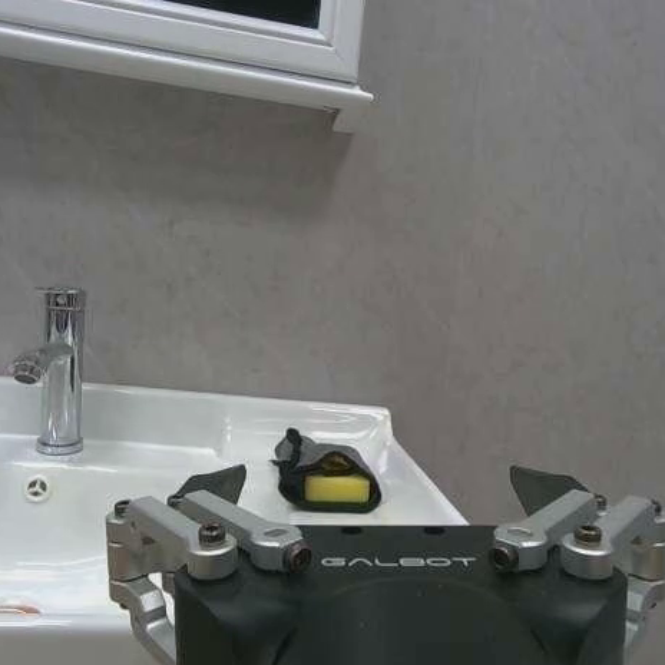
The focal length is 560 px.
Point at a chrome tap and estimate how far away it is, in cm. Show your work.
Position in the image: (59, 370)
Edges: (46, 453), (48, 288)
Apparent span = sqrt((48 - 46)^2 + (453 - 288)^2) = 165 px
True span ≈ 19.1 cm
Distance = focal length * true span / apparent span = 560 * 19.1 / 165 = 64.8 cm
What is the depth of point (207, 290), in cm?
72.9
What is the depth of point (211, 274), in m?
0.73
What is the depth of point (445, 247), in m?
0.77
